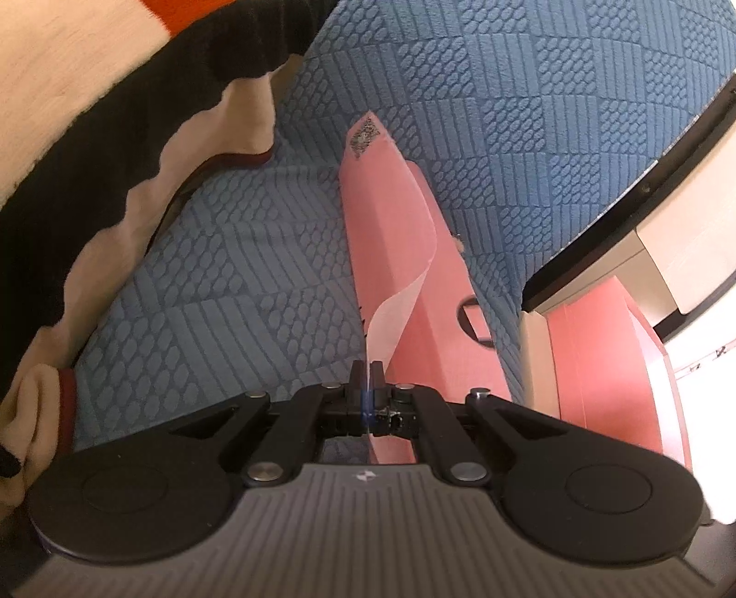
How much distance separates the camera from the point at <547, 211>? about 14.4 in
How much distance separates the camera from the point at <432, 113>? about 12.2 in
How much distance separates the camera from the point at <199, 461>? about 2.4 in
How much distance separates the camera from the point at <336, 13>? about 9.4 in
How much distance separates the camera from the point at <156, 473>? about 2.1 in
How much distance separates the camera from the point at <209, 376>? about 7.3 in
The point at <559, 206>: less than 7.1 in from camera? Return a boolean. false
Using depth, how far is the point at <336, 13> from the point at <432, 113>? about 5.5 in
